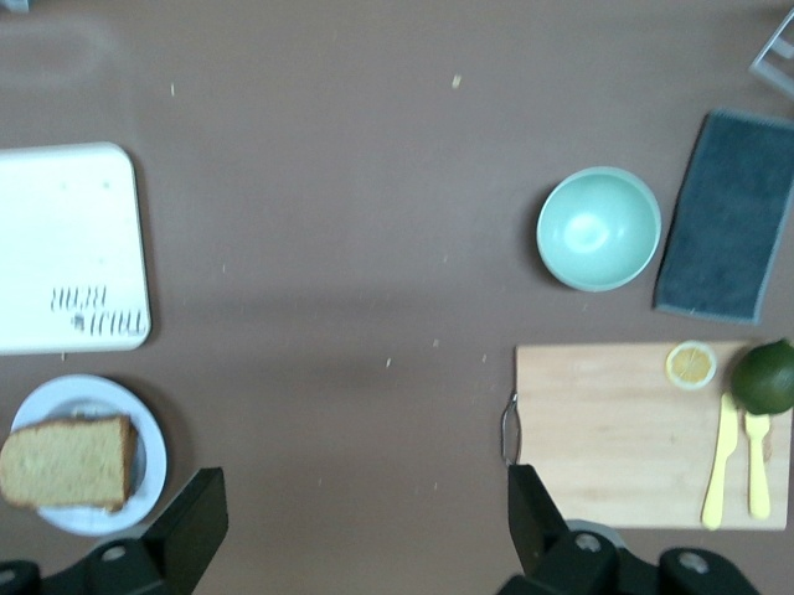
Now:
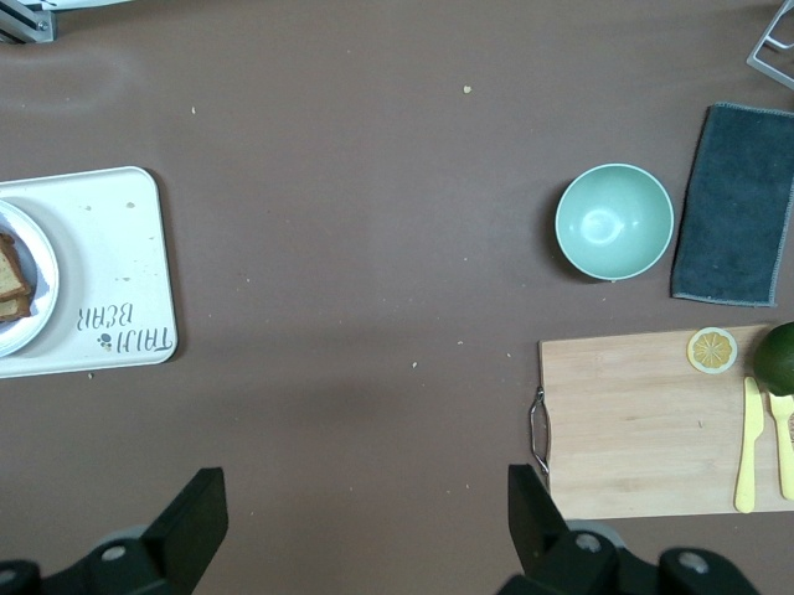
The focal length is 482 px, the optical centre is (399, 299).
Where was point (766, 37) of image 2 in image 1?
[771, 44]
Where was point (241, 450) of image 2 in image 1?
[211, 438]
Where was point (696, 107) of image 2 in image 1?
[694, 112]
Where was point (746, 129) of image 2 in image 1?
[743, 139]
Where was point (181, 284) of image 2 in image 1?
[156, 268]
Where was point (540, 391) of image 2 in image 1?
[514, 396]
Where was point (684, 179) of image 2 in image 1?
[675, 187]
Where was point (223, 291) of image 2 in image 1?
[198, 278]
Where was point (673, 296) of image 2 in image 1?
[655, 308]
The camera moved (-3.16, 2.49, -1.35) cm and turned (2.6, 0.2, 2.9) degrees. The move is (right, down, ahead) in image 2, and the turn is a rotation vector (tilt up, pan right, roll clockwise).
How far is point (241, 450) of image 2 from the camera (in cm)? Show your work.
In image 1: (211, 438)
Lens distortion: small
With the camera's turn undone = (211, 438) rotated by (-2.6, -0.2, -2.9) degrees = (214, 472)
Parallax in x = 214 - 241 = -27 px
Pixels from centre = 214 - 399 = -185 px
Depth = (focal length * move right - pixels from centre * move ahead) / parallax = (482 * (-3.16) - (-185) * (-1.35)) / (-27) = (-1523.12 - 249.75) / (-27) = -1772.87 / (-27) = 65.7 cm
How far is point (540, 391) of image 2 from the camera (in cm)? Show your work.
In image 1: (514, 396)
Lens distortion: small
With the camera's turn undone = (514, 396) rotated by (-2.6, -0.2, -2.9) degrees = (519, 413)
Parallax in y = 413 - 391 = 22 px
Pixels from centre = 413 - 299 = 114 px
Depth = (focal length * move down - pixels from centre * move ahead) / parallax = (482 * 2.49 - 114 * (-1.35)) / 22 = (1200.18 - (-153.9)) / 22 = 1354.08 / 22 = 61.5 cm
